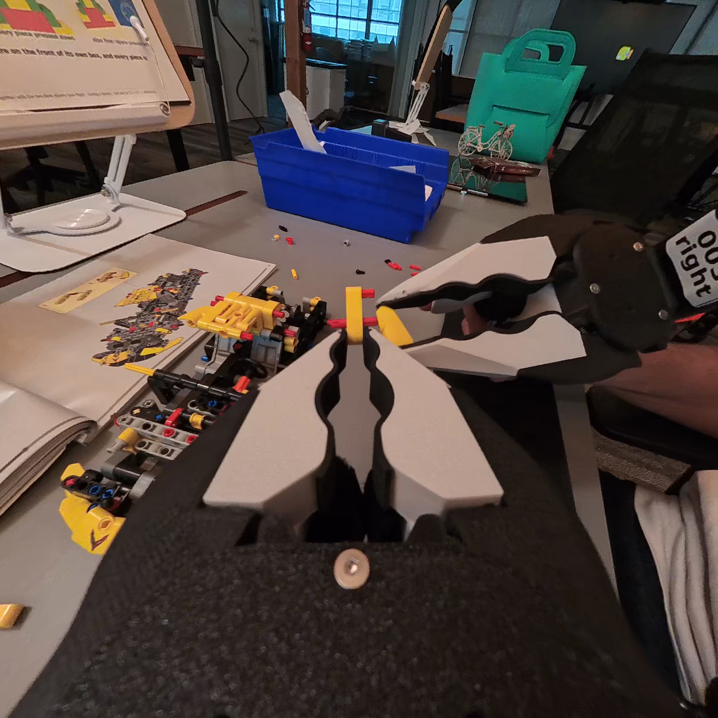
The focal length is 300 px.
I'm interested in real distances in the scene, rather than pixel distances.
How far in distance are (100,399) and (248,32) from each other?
622.6cm

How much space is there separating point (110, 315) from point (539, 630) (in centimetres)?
37.6

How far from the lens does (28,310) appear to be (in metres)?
0.29

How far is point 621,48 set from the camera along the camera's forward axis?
3.92 m

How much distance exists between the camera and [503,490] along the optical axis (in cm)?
6.6

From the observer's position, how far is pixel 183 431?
0.19 metres

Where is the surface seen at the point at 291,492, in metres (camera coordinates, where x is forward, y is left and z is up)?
(0.066, 0.015, -0.029)

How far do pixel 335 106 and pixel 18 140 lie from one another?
17.519 ft

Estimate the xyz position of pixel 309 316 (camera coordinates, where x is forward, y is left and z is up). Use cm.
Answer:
(29.2, 4.8, 4.1)

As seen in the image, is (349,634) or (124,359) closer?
(349,634)

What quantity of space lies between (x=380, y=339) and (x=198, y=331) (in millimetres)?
238

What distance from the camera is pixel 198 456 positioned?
73 millimetres

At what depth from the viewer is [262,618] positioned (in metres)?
0.04

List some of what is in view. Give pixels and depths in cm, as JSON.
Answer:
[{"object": "grey table", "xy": [241, 202], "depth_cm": 54.4}, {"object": "yellow beam", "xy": [353, 315], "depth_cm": 15.1}, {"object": "yellow panel", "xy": [392, 328], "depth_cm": 14.9}]

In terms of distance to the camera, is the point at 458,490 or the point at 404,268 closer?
the point at 458,490

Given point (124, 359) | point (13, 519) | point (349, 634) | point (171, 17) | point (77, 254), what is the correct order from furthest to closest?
point (171, 17) → point (77, 254) → point (124, 359) → point (13, 519) → point (349, 634)

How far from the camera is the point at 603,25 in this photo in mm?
3908

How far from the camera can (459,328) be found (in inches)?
12.84
